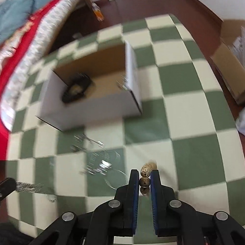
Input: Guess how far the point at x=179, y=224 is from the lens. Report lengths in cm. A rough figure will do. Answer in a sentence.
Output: The point at x=179, y=224 sits 6 centimetres from the camera.
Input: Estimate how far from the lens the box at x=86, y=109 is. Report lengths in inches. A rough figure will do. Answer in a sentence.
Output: Along the camera's viewing axis, the box at x=86, y=109 is 10 inches out.
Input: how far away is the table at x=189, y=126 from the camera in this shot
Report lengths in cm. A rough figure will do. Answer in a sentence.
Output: From where the picture was taken, the table at x=189, y=126 is about 23 centimetres away.
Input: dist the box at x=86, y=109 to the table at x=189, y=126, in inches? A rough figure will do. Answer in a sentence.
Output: The distance of the box at x=86, y=109 from the table at x=189, y=126 is about 7 inches.
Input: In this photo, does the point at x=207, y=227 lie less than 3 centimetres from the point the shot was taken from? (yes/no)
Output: no
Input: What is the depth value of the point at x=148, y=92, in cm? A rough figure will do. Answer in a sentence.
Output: Looking through the camera, the point at x=148, y=92 is about 28 centimetres away.
